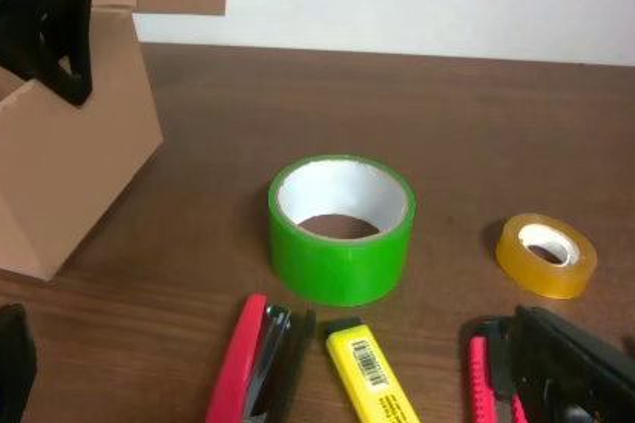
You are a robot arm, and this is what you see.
Along the gripper frame's vertical axis, how far is the yellow pen from where the gripper points? Roughly is fine. Tell me briefly.
I'd say 13 cm down.
What distance along the pointing axis separates the jaws from the yellow pen? Roughly is fine. Tell me briefly.
The yellow pen: 9 cm.
How far should you strafe to line up with the green-edged tape roll located at (x=342, y=272)? Roughly is fine. Tell me briefly.
Estimate: 4 cm right.
Does the yellow pen lie on the left-hand or right-hand side of the gripper? Tell me briefly.
Pretty sure it's right.
Depth estimate for the yellow tape roll located at (x=536, y=235), please. Roughly is fine. Tell me briefly.
Looks like 32 cm.
